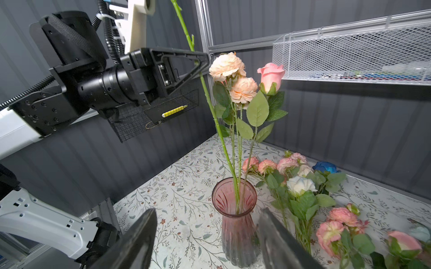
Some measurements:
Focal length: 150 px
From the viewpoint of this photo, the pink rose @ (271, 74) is 297 mm away.
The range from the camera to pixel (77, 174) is 606 mm.
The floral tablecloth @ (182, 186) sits 673 mm from the camera.
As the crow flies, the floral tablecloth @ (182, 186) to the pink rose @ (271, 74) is 558 mm.
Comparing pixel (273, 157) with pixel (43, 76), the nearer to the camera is pixel (43, 76).
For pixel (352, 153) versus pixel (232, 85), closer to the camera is pixel (232, 85).
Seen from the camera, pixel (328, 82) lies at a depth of 522 mm.
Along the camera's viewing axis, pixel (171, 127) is 829 mm out.
